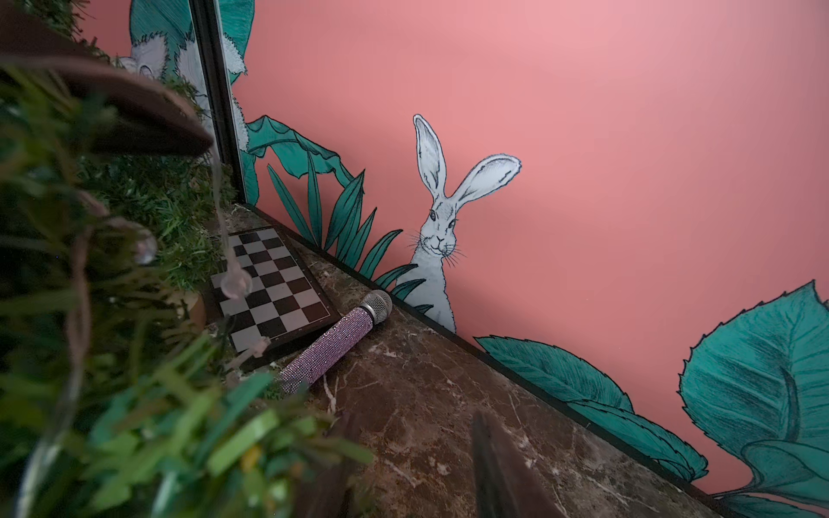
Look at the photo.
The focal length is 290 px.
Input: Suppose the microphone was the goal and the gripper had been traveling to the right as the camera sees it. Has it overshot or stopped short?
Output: overshot
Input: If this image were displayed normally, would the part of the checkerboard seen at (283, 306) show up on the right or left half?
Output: left
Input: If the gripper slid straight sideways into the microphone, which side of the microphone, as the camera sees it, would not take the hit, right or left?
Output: left
